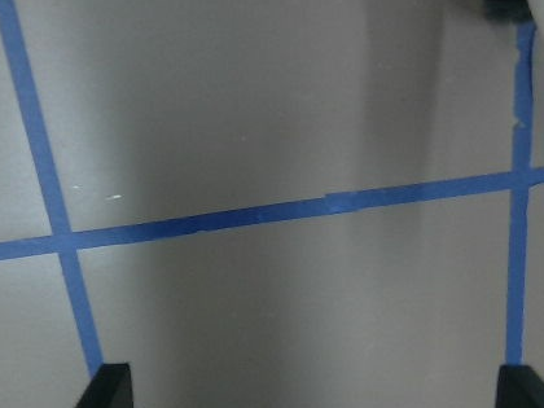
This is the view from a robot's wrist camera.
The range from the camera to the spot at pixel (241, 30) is 29 cm.
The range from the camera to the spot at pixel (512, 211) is 32 cm.
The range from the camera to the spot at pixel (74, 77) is 29 cm.
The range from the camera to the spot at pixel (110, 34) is 28 cm.
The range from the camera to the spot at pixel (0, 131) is 29 cm.
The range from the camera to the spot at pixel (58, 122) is 29 cm.
